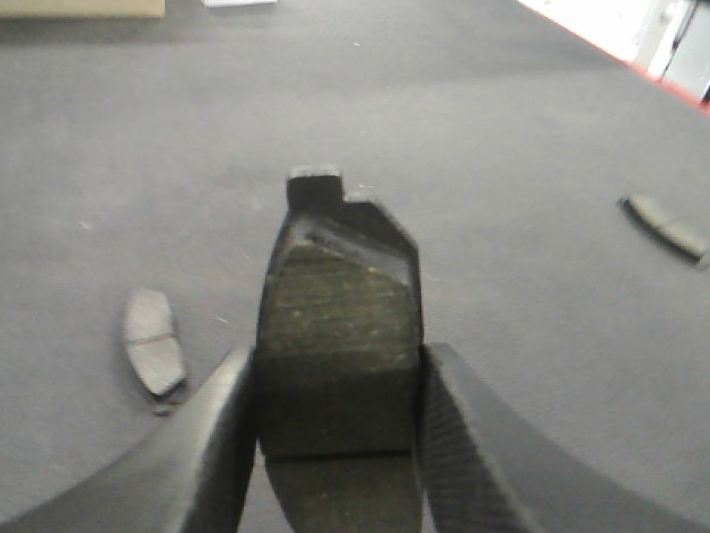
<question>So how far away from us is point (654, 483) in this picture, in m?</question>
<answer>0.394</answer>
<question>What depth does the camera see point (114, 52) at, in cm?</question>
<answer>79.2</answer>
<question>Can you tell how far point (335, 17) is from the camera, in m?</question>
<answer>1.012</answer>
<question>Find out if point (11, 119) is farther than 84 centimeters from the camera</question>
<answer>no</answer>
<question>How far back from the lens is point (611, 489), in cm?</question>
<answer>7.4</answer>
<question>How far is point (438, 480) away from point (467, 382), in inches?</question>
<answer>0.7</answer>
